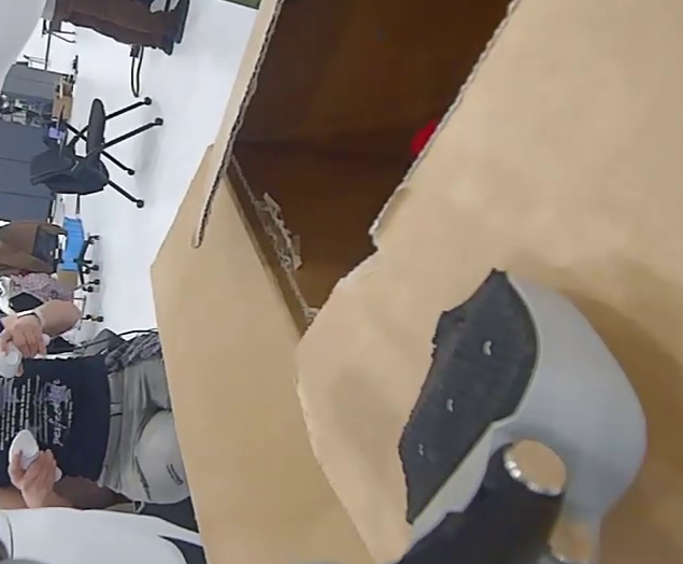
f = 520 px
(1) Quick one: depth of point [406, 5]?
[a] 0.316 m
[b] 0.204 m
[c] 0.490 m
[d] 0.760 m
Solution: [a] 0.316 m
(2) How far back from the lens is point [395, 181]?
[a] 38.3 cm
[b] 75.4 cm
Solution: [a] 38.3 cm
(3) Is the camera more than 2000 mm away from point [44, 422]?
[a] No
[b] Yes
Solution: [a] No
